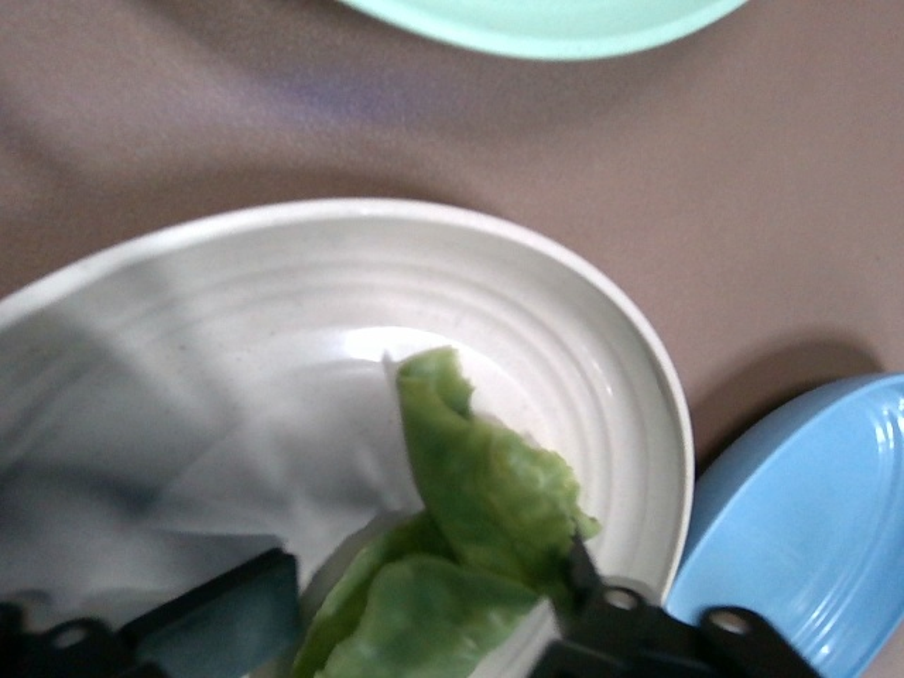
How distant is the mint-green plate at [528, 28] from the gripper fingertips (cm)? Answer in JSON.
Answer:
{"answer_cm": 13.8}
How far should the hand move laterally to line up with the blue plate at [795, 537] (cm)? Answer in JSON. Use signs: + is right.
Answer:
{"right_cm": 16.3}
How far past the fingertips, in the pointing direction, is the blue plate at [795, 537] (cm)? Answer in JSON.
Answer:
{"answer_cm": 7.8}
